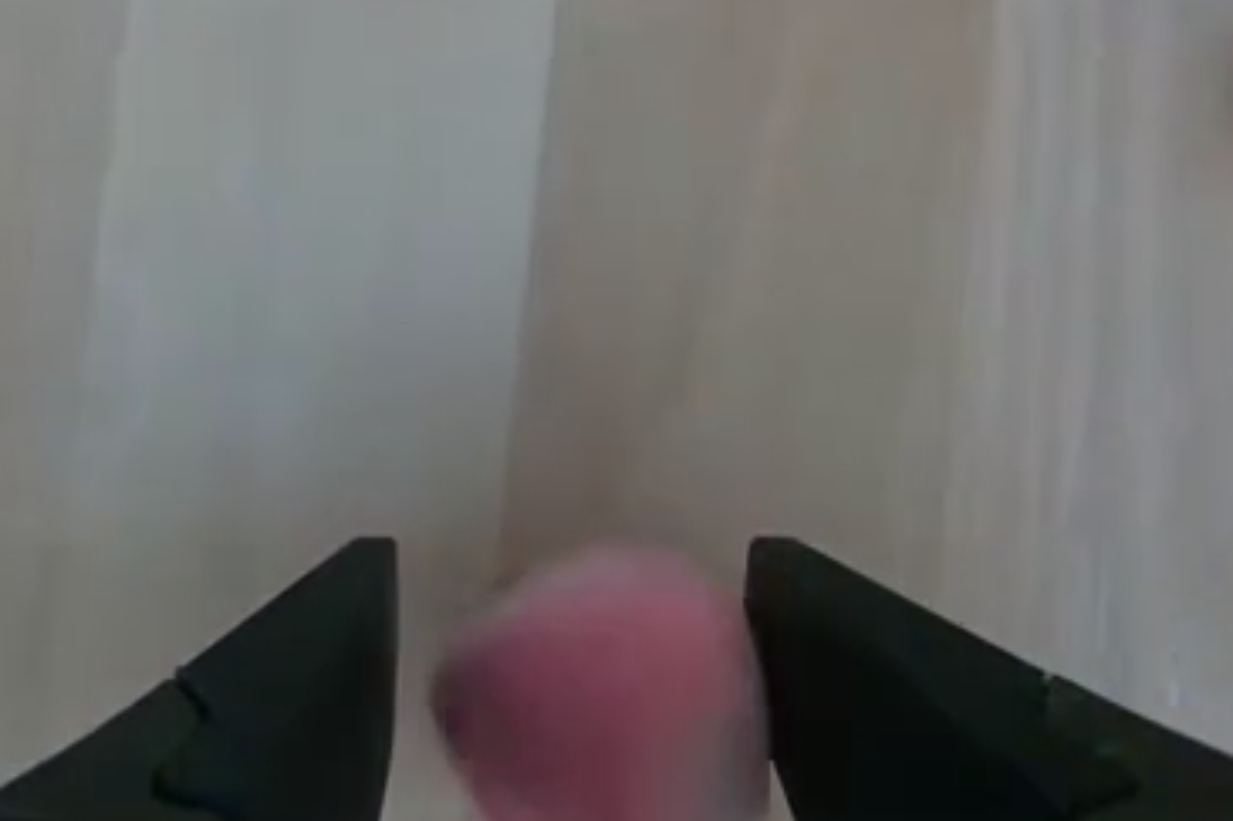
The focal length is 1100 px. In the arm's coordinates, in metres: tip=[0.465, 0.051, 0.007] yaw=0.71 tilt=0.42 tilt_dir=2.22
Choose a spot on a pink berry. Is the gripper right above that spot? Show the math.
Pink berry: pixel (599, 755)
Going straight down, the gripper lands at: (583, 595)
Gap right in the image: about 0.000 m
Gap up in the image: about -0.013 m
Image right, in the arm's axes = (cos(yaw), sin(yaw)) = (cos(0.71), sin(0.71)) = (0.758, 0.652)
Image up, in the arm's axes = (-sin(yaw), cos(yaw)) = (-0.652, 0.758)
Move = gap right * image right + gap up * image up = 0.000 * (0.758, 0.652) + (-0.013) * (-0.652, 0.758) = (0.008, -0.010) m
New position = tip + move = (0.465, 0.051) + (0.008, -0.010) = (0.473, 0.041) m
Distance to move = sqrt(0.008^2 + (-0.010)^2) = 0.013 m
Lined up (within 0.02 m)? 0.013 < 0.02, so yes
